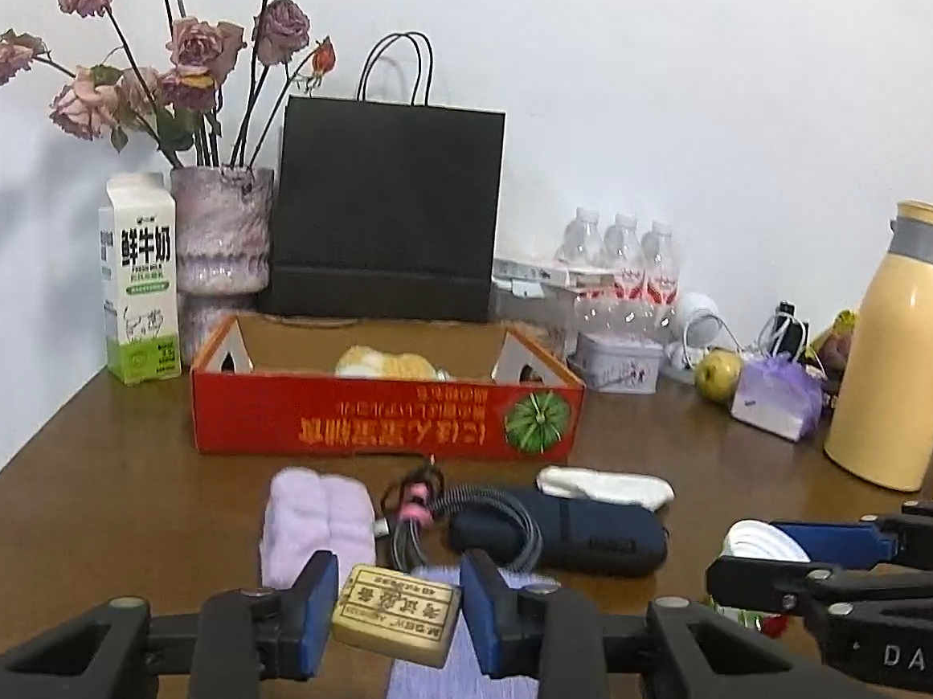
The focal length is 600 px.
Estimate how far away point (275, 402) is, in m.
0.47
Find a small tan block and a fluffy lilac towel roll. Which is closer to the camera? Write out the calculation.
Small tan block: pixel (387, 611), depth ≈ 14.2 cm
Fluffy lilac towel roll: pixel (312, 510), depth ≈ 31.4 cm
Comparison: 14.2 < 31.4
Closer: small tan block
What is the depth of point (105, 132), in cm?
51.9
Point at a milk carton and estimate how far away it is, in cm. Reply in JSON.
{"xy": [137, 223], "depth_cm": 57.4}
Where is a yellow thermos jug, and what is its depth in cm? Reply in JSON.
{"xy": [910, 329], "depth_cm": 45.0}
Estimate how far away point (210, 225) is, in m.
0.62
